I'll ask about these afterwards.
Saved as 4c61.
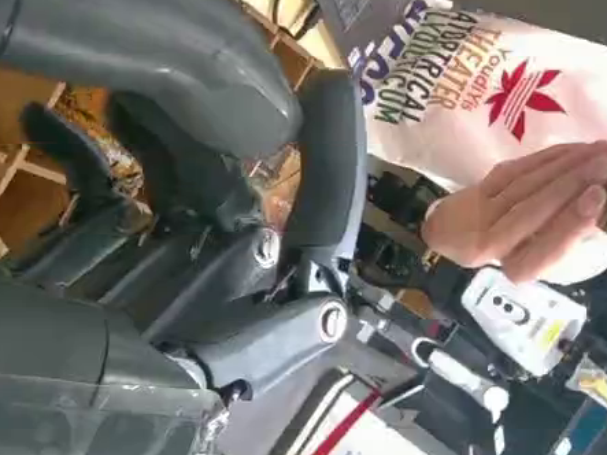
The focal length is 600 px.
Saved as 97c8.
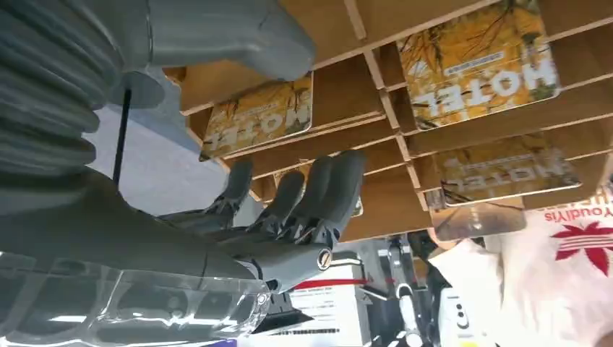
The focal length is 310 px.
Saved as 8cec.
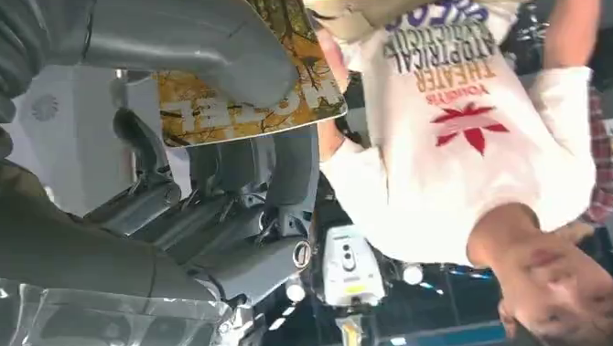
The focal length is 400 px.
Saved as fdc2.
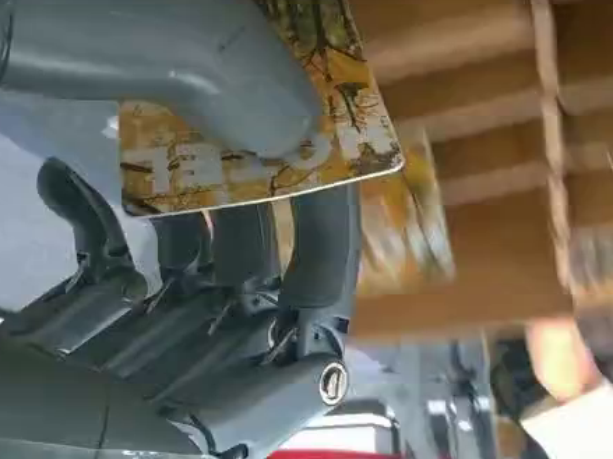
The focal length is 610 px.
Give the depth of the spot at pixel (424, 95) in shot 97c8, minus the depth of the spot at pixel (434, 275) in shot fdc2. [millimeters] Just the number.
-53
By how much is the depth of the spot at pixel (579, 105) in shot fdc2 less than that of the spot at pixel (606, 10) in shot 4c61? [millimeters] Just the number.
136
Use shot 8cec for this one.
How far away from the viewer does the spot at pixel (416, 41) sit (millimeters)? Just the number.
834
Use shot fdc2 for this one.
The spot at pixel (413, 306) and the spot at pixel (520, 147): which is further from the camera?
spot at pixel (413, 306)
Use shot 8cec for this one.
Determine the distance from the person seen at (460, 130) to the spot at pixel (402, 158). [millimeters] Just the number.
124
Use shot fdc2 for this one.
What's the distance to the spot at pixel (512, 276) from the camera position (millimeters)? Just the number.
225
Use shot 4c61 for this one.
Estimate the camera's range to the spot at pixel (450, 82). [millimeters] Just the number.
962
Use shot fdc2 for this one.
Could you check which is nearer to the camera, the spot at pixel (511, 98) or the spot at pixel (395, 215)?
spot at pixel (511, 98)
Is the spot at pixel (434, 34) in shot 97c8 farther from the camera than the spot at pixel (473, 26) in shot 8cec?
No
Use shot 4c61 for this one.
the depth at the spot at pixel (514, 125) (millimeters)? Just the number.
963
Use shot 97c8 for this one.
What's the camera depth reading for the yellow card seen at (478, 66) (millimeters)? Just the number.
133
